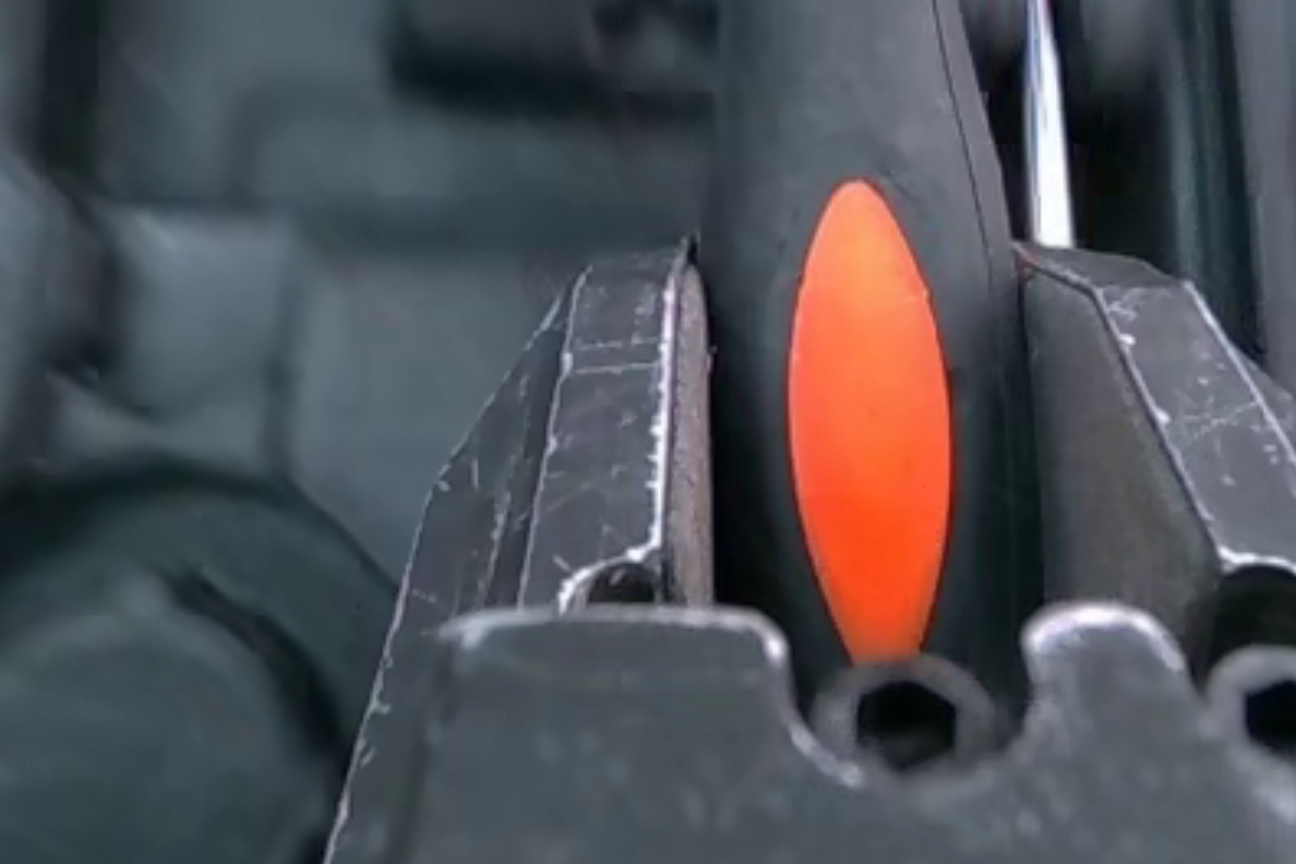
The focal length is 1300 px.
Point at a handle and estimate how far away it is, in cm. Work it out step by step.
Position in the image: (855, 247)
Opposite edges: (718, 170), (992, 159)
Apparent span = √((992 − 718)² + (170 − 159)²) = 274 px
True span ≈ 1.9 cm
Depth = focal length × true span / apparent span = 1300 × 1.9 / 274 = 9.0 cm
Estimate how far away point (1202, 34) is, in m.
0.134
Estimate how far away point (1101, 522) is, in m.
0.071
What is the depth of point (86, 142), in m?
0.119
